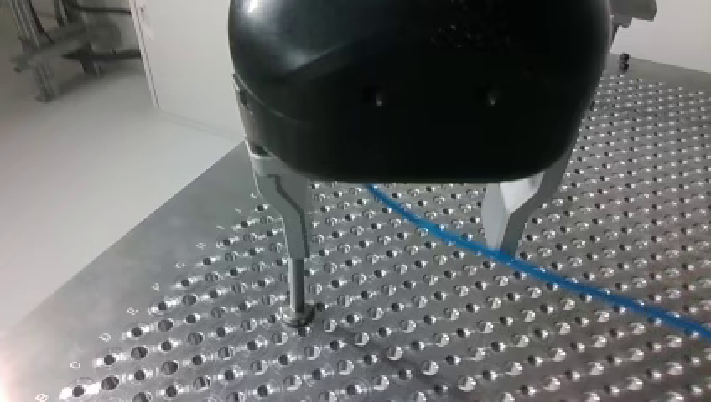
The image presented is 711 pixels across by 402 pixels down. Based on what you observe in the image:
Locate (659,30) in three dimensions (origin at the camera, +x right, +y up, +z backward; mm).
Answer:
(575, 348, -980)

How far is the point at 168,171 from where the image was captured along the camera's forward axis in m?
1.557

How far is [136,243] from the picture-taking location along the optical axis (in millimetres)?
329

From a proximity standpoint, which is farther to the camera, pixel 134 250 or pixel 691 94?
pixel 691 94

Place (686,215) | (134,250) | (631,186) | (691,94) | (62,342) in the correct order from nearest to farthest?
(62,342) < (134,250) < (686,215) < (631,186) < (691,94)

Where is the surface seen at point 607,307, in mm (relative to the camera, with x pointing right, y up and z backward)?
(150, -58, -311)

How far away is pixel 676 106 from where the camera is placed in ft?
1.721

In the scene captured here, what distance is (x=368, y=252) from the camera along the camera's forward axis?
13.19 inches

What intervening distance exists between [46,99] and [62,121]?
184 mm

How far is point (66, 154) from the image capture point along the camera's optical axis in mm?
1597

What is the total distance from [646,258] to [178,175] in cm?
142.2

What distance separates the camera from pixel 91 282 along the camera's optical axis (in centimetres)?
30.3

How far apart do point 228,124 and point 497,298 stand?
150.0cm

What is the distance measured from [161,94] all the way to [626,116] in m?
1.567

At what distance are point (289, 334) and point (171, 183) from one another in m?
1.346

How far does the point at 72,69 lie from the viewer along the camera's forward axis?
1970 mm

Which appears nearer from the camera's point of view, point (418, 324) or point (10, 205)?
point (418, 324)

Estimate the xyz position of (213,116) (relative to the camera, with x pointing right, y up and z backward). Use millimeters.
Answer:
(-482, 317, -1684)

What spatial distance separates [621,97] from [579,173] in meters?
0.167

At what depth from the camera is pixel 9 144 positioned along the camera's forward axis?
1626mm

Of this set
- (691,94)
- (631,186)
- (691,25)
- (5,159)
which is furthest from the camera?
(5,159)

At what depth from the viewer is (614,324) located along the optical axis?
301mm
